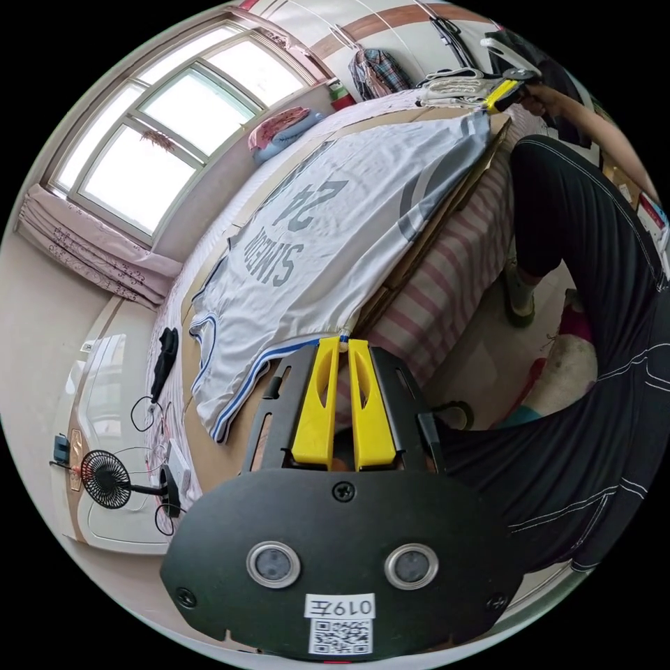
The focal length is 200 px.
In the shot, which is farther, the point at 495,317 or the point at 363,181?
the point at 495,317

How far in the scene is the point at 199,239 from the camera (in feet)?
7.67

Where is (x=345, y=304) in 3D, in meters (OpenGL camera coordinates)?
(0.013, 0.060, -0.329)

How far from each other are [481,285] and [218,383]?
763 millimetres

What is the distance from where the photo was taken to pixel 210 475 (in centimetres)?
39.5

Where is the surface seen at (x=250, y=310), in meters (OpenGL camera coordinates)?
(-0.233, 0.078, -0.498)

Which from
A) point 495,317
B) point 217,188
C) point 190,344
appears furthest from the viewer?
point 217,188

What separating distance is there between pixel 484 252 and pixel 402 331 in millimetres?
308

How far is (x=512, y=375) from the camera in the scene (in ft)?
2.56

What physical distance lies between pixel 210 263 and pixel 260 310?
1.02 meters

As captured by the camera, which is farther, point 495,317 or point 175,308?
point 175,308

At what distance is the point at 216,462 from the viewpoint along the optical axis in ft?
1.29

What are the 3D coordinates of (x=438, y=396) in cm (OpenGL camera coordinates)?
(56.3, -31.6, -98.3)

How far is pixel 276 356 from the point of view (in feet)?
1.21

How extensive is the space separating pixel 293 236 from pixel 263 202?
2.217 ft

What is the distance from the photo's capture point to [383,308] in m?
0.31

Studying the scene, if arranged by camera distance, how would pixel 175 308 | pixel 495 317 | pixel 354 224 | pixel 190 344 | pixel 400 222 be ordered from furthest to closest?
pixel 175 308 → pixel 495 317 → pixel 190 344 → pixel 354 224 → pixel 400 222

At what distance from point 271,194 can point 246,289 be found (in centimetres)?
73.1

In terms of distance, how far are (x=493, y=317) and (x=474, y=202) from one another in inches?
34.57

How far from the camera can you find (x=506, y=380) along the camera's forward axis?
79.6 cm

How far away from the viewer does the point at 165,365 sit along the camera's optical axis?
3.138 feet

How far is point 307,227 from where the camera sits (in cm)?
49.5

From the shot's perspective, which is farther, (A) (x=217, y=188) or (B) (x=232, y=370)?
(A) (x=217, y=188)
